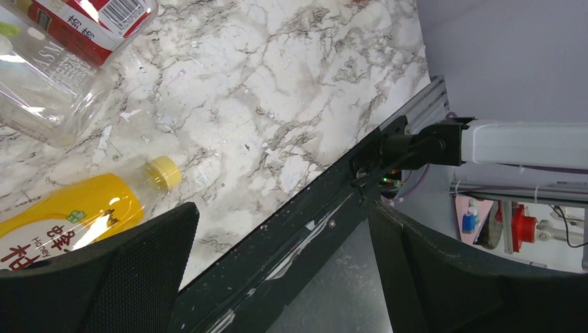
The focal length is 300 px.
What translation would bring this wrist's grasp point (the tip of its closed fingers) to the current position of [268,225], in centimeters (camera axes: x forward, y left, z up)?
(23.4, 2.8, -5.1)

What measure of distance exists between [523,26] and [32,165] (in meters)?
0.767

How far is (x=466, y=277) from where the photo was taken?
0.218ft

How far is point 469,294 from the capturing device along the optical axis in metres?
0.065

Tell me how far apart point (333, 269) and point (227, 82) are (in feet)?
1.048

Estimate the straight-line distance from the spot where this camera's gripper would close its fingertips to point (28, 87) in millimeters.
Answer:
165

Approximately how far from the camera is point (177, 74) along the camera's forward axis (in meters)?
0.295

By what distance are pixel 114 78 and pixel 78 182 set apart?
0.313 ft

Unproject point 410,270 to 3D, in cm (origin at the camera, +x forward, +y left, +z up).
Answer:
(9.8, -3.7, -3.3)

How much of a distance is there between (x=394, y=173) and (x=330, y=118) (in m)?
0.174

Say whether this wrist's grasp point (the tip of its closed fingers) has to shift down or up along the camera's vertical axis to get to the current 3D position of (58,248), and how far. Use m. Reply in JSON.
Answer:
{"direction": "down", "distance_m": 0.031}

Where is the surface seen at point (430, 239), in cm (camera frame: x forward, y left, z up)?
(9.3, -4.2, -2.2)

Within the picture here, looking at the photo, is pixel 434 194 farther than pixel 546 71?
Yes

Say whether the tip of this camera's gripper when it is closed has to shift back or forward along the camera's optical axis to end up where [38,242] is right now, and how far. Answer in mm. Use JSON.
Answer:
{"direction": "forward", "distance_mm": 34}

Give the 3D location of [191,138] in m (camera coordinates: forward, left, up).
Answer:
(0.308, 0.108, 0.033)

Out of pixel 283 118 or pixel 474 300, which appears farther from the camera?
pixel 283 118

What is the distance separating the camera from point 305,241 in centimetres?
42.7

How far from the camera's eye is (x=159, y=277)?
4.25 inches

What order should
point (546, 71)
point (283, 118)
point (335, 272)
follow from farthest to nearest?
point (546, 71)
point (335, 272)
point (283, 118)

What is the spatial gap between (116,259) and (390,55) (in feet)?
1.918

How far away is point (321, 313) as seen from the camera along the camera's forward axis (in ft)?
1.506

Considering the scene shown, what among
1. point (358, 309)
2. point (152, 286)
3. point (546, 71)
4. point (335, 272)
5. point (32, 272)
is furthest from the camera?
point (546, 71)

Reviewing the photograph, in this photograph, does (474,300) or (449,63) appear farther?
(449,63)

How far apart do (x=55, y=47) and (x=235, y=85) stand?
0.175 metres

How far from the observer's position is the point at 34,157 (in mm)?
224

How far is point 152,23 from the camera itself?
0.276m

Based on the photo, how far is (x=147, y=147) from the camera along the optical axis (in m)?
0.279
